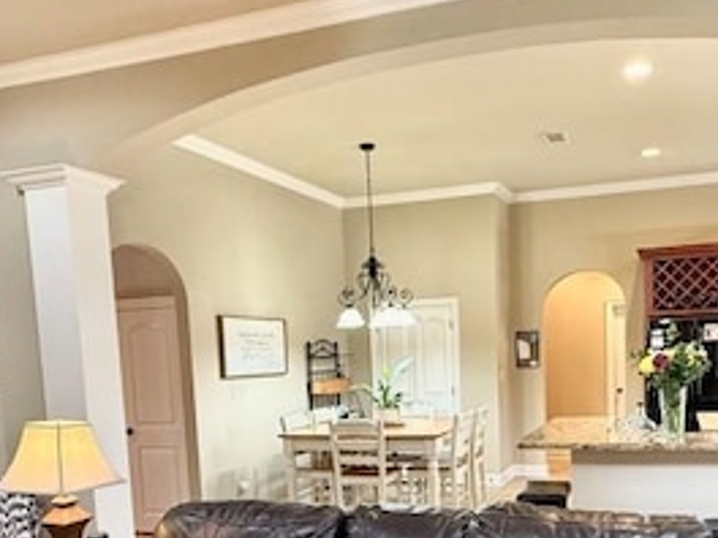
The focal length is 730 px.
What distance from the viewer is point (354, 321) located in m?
6.58

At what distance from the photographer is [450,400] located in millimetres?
7537

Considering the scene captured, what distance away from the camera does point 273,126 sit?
5839mm

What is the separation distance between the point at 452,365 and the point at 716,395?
265 centimetres

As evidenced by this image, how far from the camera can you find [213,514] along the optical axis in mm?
2674

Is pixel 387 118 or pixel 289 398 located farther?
pixel 289 398

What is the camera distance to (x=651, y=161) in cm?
666

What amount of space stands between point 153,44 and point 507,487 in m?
5.20

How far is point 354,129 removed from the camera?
589 centimetres

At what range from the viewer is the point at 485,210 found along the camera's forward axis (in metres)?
7.55

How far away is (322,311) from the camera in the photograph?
7.83 metres

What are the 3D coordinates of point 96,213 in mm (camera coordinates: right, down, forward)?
(-1473, -261, 4561)

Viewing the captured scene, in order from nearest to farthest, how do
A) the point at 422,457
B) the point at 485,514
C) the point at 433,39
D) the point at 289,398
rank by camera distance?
the point at 485,514 < the point at 433,39 < the point at 422,457 < the point at 289,398

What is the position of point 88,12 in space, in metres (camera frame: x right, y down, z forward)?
(-1.24, -1.15, 3.98)

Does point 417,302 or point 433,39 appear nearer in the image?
point 433,39

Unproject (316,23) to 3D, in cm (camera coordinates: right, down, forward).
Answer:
(-16, -112, 385)

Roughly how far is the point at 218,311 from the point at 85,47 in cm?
247

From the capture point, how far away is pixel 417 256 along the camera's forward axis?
7896 millimetres

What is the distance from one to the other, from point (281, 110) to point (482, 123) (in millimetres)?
1470

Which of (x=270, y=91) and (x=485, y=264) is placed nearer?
(x=270, y=91)

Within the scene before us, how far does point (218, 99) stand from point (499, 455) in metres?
4.89

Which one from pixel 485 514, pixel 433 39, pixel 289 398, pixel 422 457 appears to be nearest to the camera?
pixel 485 514

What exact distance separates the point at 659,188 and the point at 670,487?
4.65m
